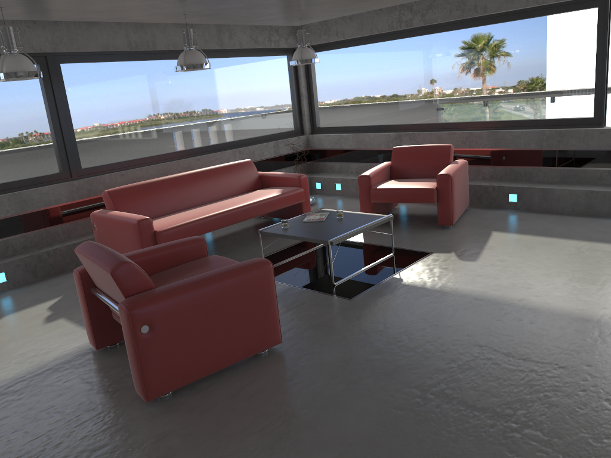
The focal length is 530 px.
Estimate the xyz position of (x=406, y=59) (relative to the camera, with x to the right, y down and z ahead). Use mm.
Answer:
(1519, -2550, 7948)

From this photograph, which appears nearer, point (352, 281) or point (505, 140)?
point (352, 281)

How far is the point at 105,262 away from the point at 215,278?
0.67 m

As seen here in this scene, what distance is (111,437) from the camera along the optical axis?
2959 mm

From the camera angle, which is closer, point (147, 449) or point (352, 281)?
point (147, 449)

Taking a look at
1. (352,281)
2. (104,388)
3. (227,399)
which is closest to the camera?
(227,399)

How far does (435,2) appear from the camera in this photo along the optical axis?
7.23 m

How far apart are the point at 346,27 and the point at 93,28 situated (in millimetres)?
3798

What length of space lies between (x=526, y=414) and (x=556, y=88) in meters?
5.16

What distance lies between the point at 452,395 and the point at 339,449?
77cm

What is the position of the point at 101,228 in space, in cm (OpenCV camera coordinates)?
(-225, -1, 583)

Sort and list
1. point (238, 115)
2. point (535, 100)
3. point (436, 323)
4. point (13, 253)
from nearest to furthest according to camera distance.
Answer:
point (436, 323), point (13, 253), point (535, 100), point (238, 115)

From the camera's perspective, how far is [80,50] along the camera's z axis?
6320mm

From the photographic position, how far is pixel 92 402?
131 inches

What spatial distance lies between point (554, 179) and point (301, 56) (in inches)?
142

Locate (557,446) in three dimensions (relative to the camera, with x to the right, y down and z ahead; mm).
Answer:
(1207, 1044, 2540)

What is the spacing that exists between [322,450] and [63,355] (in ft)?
7.70

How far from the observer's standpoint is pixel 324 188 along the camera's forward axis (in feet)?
29.3

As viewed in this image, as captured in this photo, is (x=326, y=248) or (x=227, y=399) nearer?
(x=227, y=399)

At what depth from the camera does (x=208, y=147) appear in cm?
796

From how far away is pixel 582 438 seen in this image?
2574 millimetres

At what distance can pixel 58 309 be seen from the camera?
16.3 feet

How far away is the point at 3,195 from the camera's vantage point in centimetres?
586
